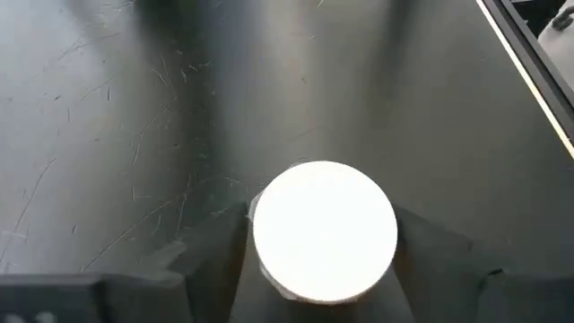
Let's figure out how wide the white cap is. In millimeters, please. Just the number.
43
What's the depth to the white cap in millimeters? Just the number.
89
